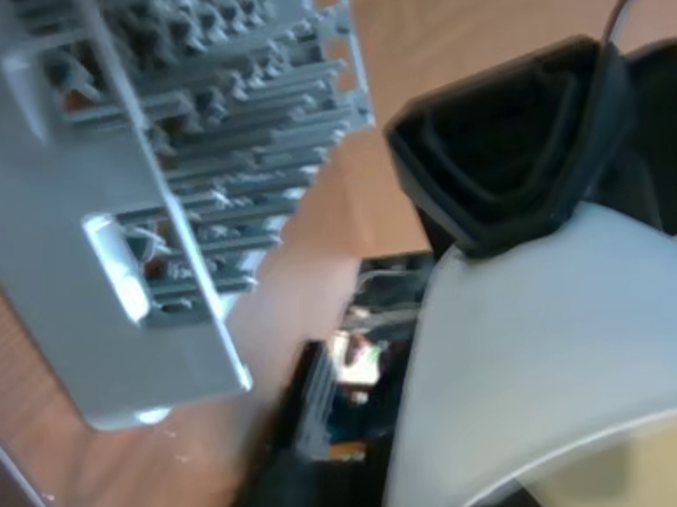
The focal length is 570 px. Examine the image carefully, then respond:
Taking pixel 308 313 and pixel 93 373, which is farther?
pixel 308 313

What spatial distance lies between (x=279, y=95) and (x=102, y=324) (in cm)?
35.0

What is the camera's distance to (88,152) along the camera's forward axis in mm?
247

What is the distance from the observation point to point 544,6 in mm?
827

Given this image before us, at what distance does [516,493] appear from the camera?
0.071 m

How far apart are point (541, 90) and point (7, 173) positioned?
222 millimetres

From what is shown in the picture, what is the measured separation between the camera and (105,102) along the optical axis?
0.245 m

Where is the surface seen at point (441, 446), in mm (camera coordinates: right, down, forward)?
(15, 27, 79)

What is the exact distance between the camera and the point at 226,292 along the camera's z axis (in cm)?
33.7

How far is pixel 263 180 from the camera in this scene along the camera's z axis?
0.476 meters

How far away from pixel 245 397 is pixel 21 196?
304mm

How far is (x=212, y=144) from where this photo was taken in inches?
17.12

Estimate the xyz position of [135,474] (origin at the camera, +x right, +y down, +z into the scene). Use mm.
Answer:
(-126, 138, 359)

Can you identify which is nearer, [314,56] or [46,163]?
[46,163]

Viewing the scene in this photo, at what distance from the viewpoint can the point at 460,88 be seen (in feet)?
0.538

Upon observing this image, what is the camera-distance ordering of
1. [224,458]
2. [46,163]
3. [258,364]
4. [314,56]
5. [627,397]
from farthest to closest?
[314,56] → [258,364] → [224,458] → [46,163] → [627,397]

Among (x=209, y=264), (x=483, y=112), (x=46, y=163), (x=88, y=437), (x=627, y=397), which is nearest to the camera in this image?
(x=627, y=397)

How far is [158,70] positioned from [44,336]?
8.87 inches

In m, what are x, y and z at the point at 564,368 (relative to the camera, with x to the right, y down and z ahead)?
(0.032, 0.016, 0.077)

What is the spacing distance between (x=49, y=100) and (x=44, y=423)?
163 mm

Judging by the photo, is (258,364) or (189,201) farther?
(258,364)

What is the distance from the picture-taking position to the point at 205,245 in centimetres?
39.0

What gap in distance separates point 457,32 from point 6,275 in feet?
2.466
